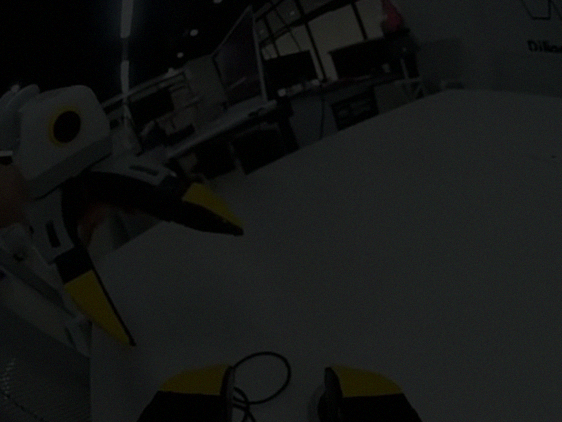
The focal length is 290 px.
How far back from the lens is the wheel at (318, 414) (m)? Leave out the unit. 0.114
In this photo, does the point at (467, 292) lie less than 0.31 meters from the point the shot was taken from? yes
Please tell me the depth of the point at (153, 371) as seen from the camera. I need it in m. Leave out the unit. 0.188
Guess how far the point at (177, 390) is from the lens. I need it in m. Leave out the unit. 0.079
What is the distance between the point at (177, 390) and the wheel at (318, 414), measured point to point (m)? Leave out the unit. 0.075
